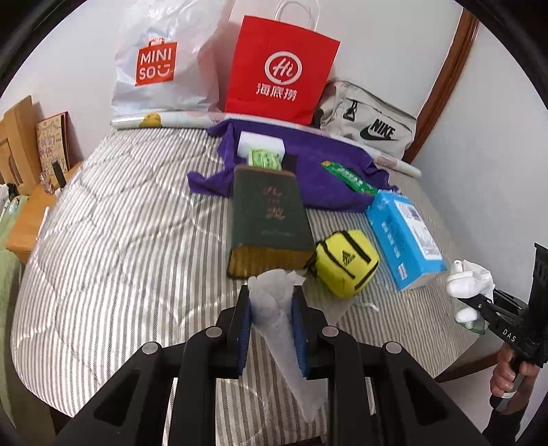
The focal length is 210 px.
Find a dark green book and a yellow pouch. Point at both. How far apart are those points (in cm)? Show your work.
Dark green book: pixel (267, 220), depth ≈ 19.3 cm
Yellow pouch: pixel (346, 266), depth ≈ 24.5 cm
Difference in the image plane ≈ 10.8 cm
Depth difference = 24.5 - 19.3 = 5.2 cm
Distance = √(difference in the image plane² + depth difference²) = √(10.8² + 5.2²) = 12.0 cm
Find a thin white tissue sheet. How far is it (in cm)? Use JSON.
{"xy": [274, 309], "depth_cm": 11.2}
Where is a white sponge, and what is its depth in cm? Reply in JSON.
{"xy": [260, 144], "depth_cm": 33.3}
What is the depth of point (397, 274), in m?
0.270
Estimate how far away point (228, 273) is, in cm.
20.8
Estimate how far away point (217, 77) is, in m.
0.384
